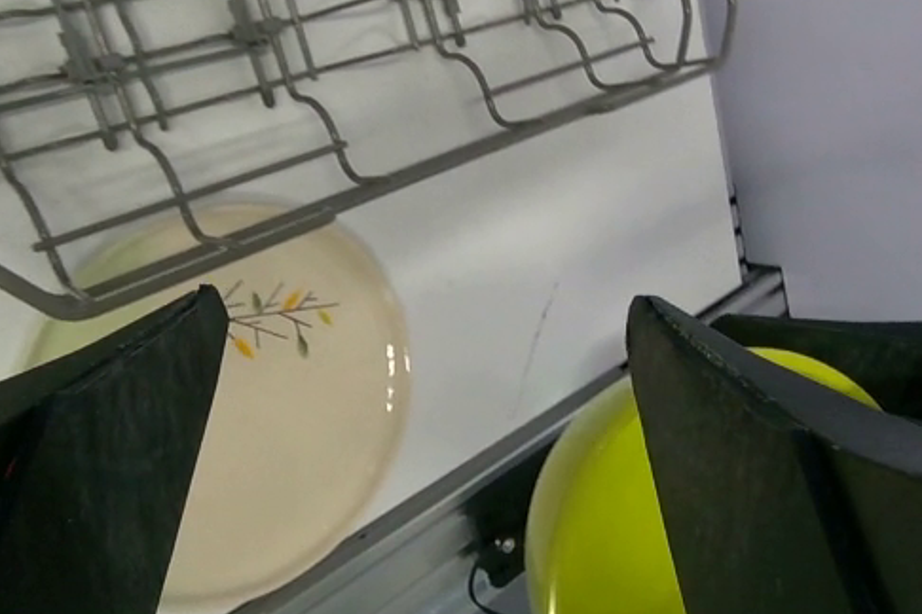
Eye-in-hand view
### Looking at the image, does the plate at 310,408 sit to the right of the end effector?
no

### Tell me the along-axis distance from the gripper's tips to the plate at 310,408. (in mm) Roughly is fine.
101 mm

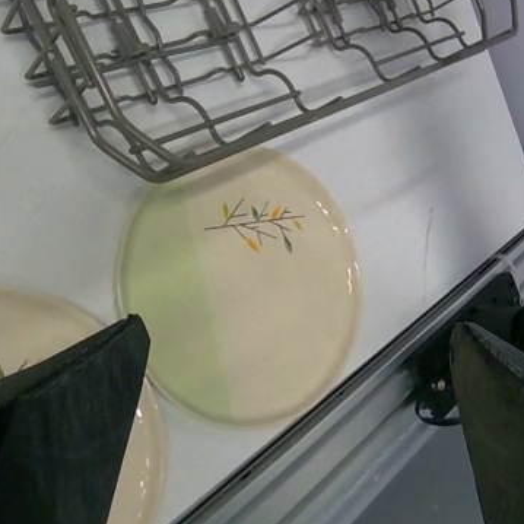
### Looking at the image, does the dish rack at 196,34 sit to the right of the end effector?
no

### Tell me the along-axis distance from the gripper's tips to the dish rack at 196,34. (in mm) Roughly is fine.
318 mm

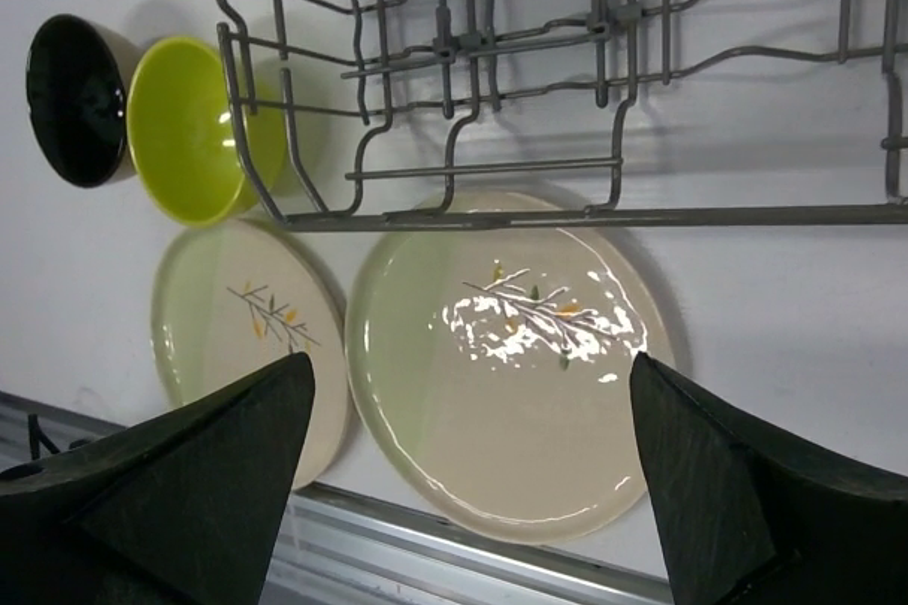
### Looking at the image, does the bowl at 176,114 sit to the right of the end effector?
no

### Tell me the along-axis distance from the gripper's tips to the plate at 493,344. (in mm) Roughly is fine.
116 mm

